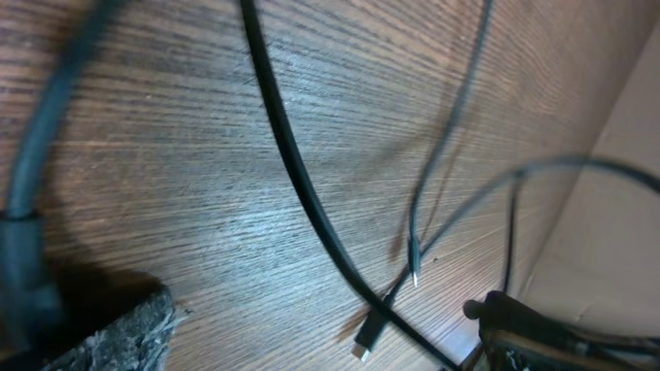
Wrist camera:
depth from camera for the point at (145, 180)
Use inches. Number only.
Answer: 3.2
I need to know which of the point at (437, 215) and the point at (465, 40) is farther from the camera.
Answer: point at (437, 215)
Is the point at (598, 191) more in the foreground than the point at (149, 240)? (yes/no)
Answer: no
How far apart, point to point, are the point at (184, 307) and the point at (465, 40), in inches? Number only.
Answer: 6.3
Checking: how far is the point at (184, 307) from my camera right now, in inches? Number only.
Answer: 4.1
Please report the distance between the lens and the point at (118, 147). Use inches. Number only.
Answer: 2.9
